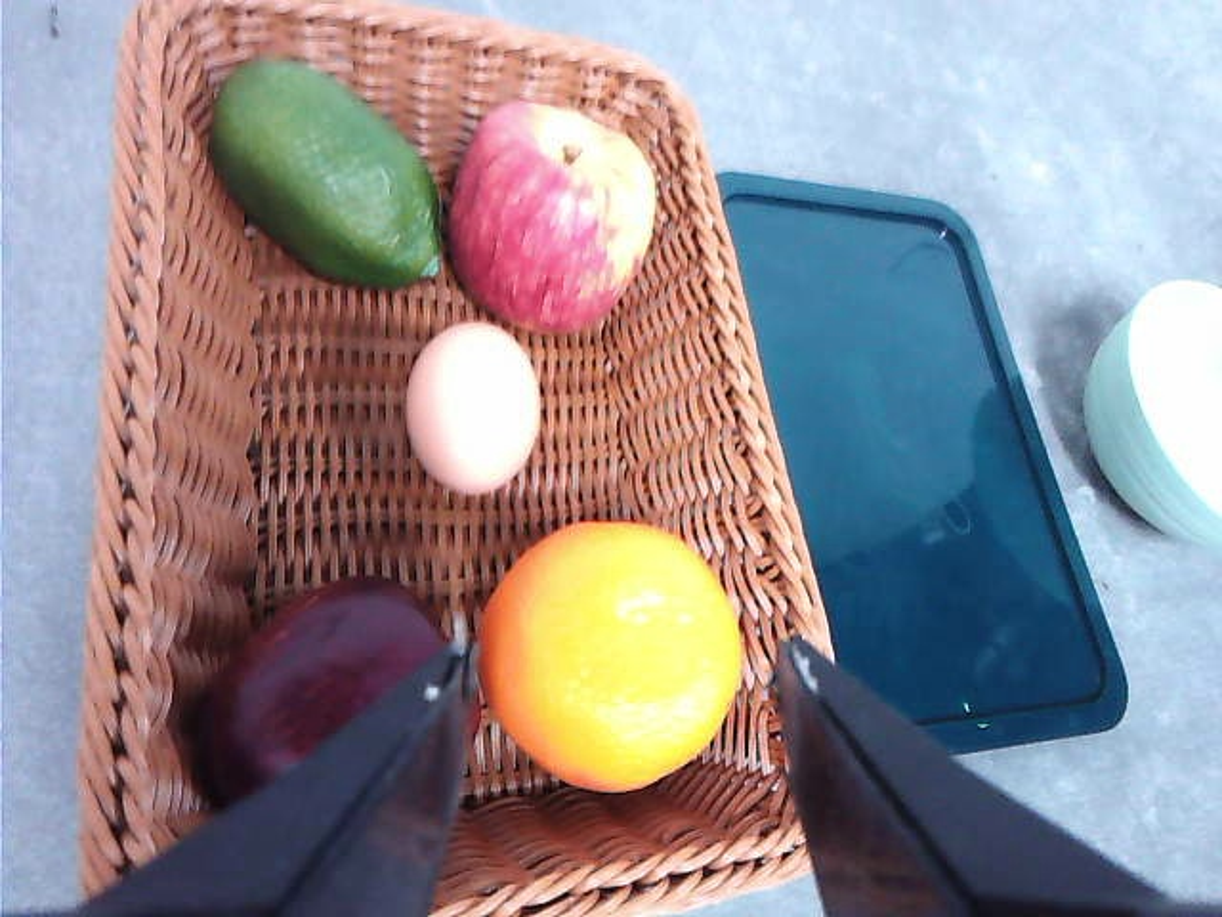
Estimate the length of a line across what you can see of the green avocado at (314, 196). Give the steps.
Real span ~ 5.5 cm
Endpoints: (277, 242), (380, 116)
Span in the image = sqrt((380 - 277)**2 + (242 - 116)**2) = 163 px
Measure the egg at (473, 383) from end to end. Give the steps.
Real span ~ 5.6 cm
Endpoints: (473, 323), (473, 493)
Span in the image = 493 - 323 = 170 px
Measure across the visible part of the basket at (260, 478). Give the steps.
Real span ~ 19.7 cm
Endpoints: (101, 440), (787, 480)
Span in the image = sqrt((787 - 101)**2 + (480 - 440)**2) = 687 px
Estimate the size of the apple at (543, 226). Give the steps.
Real span ~ 7.4 cm
Endpoints: (501, 316), (593, 123)
Span in the image = sqrt((593 - 501)**2 + (316 - 123)**2) = 214 px
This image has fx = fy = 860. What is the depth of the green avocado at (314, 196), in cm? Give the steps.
Depth = focal length * real span / span in the image = 860 * 5.5 / 163 = 29.0 cm
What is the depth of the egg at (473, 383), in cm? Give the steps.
Depth = focal length * real span / span in the image = 860 * 5.6 / 170 = 28.3 cm
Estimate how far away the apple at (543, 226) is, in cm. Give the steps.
Depth = focal length * real span / span in the image = 860 * 7.4 / 214 = 29.7 cm
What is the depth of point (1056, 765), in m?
0.358
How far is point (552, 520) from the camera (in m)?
0.313
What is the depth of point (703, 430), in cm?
30.5
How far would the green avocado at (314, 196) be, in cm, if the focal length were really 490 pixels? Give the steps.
Depth = focal length * real span / span in the image = 490 * 5.5 / 163 = 16.5 cm
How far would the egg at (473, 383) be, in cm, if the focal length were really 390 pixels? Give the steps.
Depth = focal length * real span / span in the image = 390 * 5.6 / 170 = 12.8 cm
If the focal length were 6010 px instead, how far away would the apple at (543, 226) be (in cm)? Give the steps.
Depth = focal length * real span / span in the image = 6010 * 7.4 / 214 = 207.8 cm
